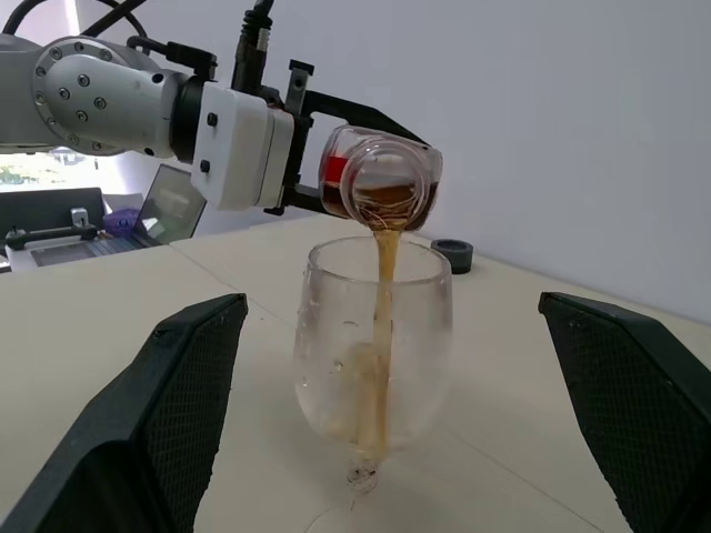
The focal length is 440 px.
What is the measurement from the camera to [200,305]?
9.3cm

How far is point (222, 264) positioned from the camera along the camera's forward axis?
2.044 ft

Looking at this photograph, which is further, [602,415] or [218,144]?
[218,144]

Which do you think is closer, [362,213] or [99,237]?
[362,213]

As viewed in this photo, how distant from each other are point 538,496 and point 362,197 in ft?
0.72

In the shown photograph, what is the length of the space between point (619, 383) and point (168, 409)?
73 mm

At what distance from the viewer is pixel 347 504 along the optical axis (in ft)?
0.84

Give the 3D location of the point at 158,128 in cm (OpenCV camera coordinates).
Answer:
(-9.6, -6.9, 21.5)

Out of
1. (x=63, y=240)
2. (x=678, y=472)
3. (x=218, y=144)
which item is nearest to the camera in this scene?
(x=678, y=472)

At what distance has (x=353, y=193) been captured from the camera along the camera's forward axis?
0.18m

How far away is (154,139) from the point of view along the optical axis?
8.60 inches

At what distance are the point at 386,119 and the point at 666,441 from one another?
0.20 metres

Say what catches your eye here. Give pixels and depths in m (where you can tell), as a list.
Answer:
- wine glass (379, 344)
- small dark puck (451, 254)
- drink (381, 322)
- bottle (379, 190): 0.181 m

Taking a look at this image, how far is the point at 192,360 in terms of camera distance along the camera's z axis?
7.1 cm

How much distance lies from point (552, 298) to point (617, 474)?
3.8 cm

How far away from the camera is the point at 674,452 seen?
2.43 inches

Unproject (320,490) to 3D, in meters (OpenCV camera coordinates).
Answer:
(-0.018, 0.136, 0.263)

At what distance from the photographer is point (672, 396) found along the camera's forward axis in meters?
0.06
